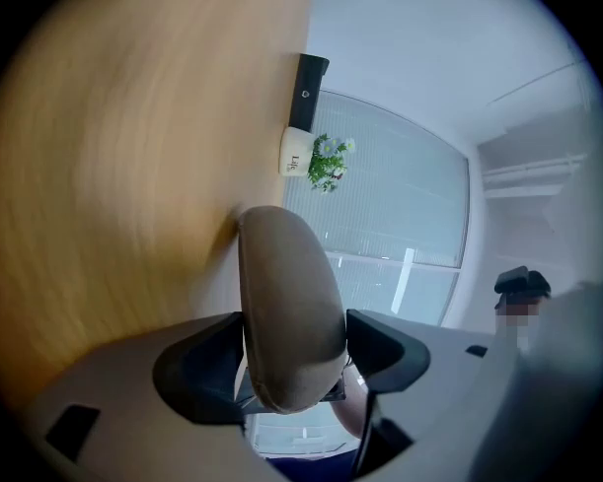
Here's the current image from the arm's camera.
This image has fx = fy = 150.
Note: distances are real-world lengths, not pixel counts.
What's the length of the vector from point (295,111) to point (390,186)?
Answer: roughly 806 millimeters
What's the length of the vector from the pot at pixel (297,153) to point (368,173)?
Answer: roughly 727 millimeters
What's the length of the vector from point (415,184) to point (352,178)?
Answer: roughly 518 millimeters
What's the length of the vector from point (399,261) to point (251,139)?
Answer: roughly 1117 millimeters
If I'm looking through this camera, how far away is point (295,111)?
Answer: roughly 353 millimeters
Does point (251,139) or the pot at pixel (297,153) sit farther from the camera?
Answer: the pot at pixel (297,153)
